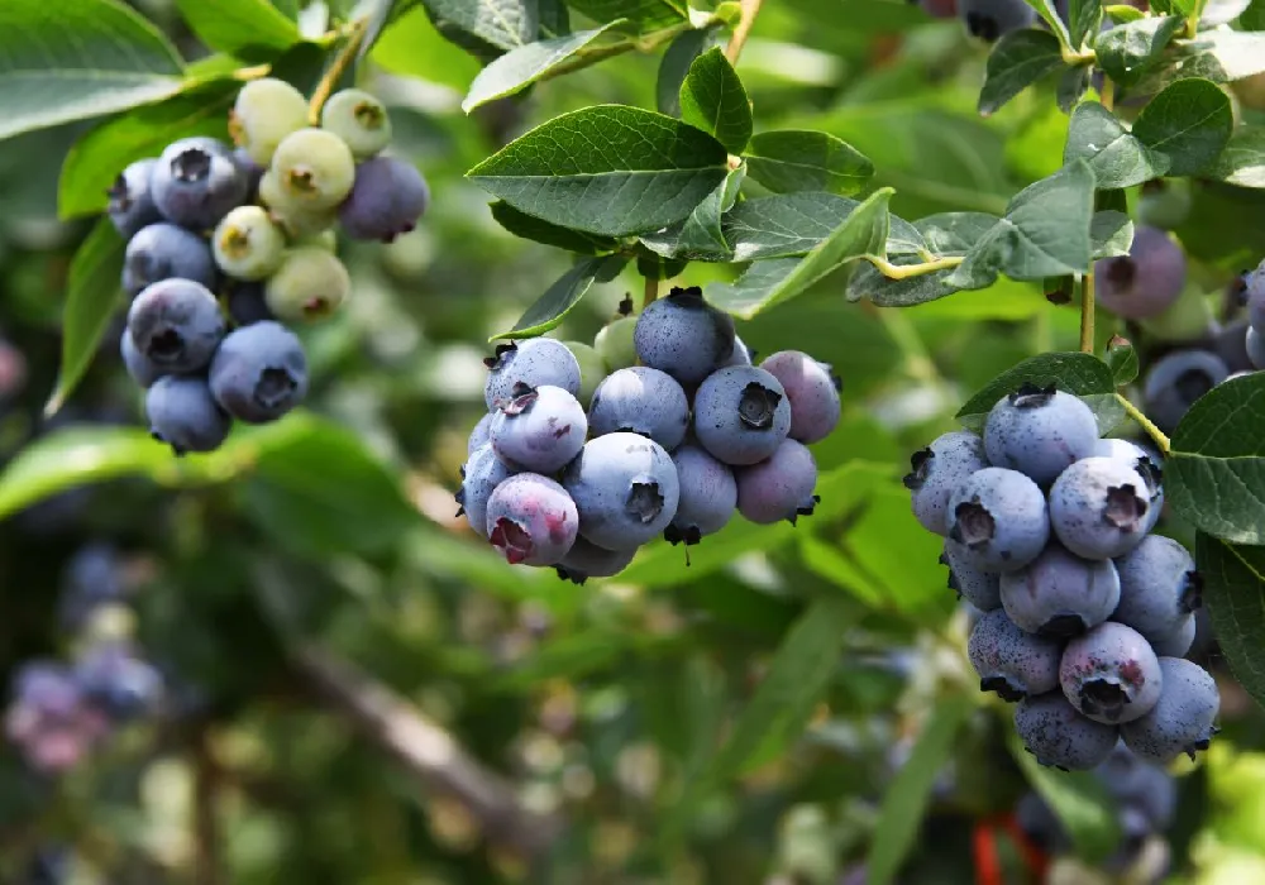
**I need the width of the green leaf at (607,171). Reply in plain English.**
Looks like 18 millimeters.

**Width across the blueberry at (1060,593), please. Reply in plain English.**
Maybe 15 millimeters.

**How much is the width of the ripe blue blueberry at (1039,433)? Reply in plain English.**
Just about 14 millimeters.

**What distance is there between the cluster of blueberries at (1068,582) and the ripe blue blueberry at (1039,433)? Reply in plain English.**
Estimated: 19 millimeters.

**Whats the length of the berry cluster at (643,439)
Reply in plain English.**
I'd guess 52 millimeters.

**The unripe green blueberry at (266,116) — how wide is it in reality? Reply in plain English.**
About 10 millimeters across.

